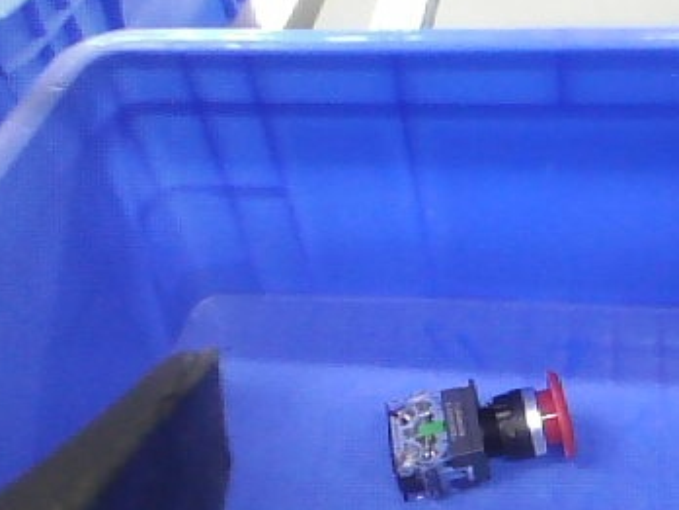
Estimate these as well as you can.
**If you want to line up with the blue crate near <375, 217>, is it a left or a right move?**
left

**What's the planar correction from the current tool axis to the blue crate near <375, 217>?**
left by 1.7 inches, then down by 4.7 inches

